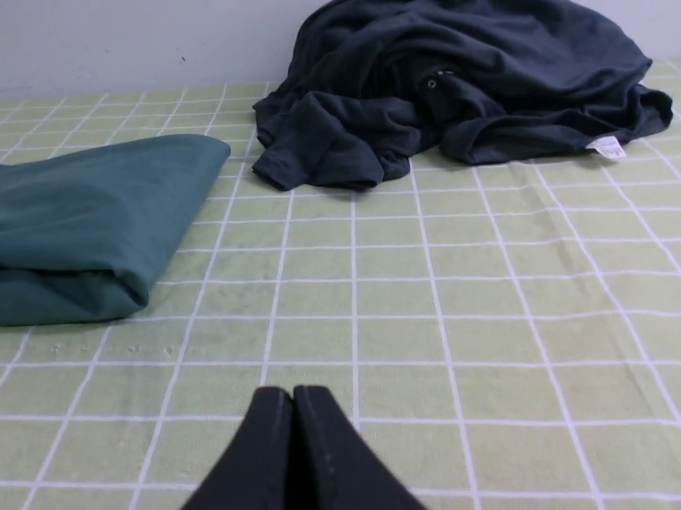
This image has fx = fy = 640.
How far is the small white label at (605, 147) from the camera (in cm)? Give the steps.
Real size ≈ 2.6 cm
Endpoints: (587, 147), (622, 147)
Size in pixels = 622 - 587 = 35 px
Depth = focal length × real size / size in pixels = 640 × 2.6 / 35 = 47.5 cm
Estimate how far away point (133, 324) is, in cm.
38.6
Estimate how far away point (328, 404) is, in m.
0.103
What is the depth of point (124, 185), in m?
0.439
